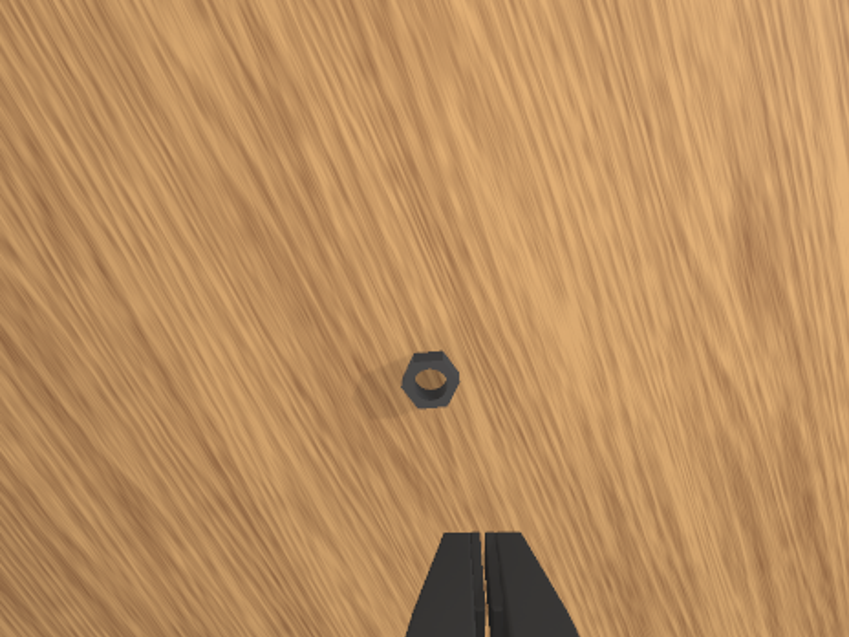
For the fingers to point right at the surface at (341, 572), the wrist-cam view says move down.
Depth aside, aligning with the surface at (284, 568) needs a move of 80 millimeters to the left and 92 millimeters down.
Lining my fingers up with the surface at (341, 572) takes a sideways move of 56 millimeters to the left.
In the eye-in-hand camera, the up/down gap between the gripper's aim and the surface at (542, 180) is 72 millimeters up.
